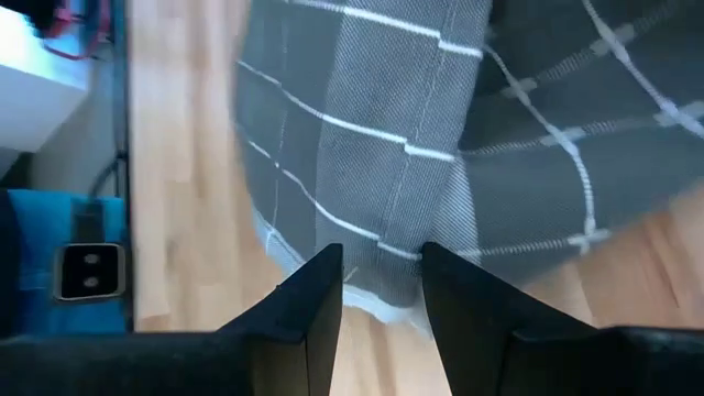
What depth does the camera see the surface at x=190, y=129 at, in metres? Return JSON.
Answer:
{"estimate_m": 0.290}
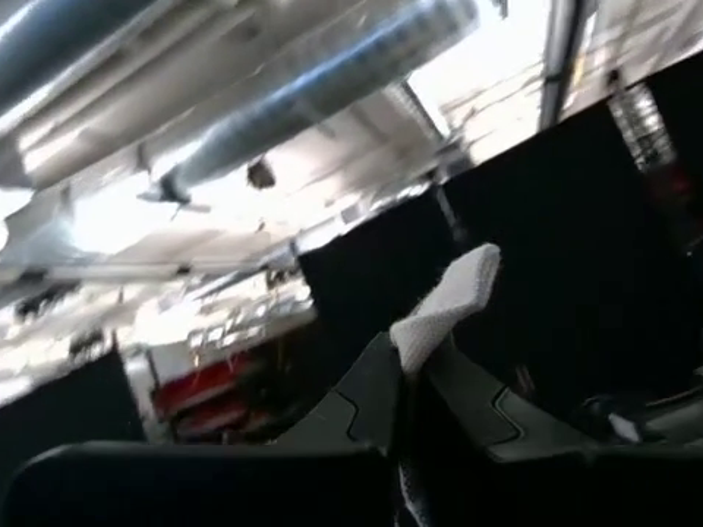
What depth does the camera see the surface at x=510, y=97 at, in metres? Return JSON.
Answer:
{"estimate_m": 3.147}
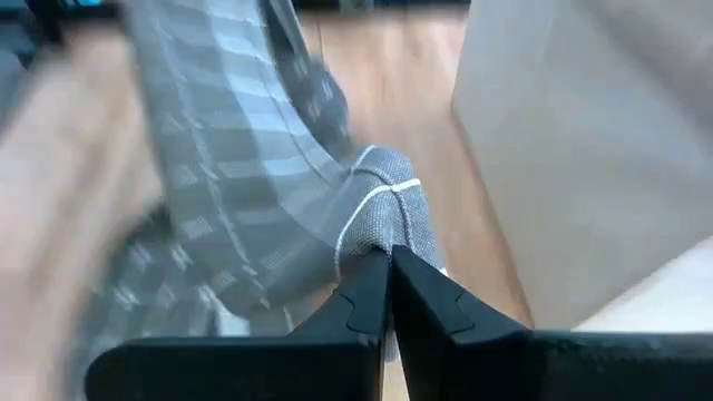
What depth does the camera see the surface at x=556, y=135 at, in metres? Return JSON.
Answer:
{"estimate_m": 0.222}
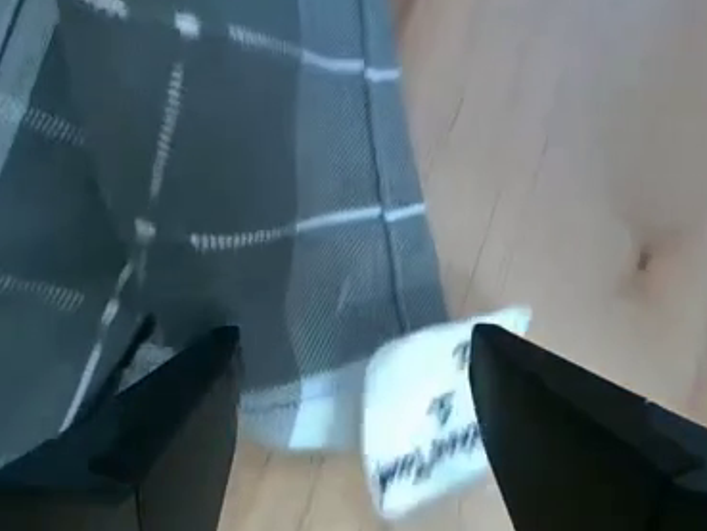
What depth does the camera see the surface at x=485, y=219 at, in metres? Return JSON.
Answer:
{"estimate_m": 0.166}
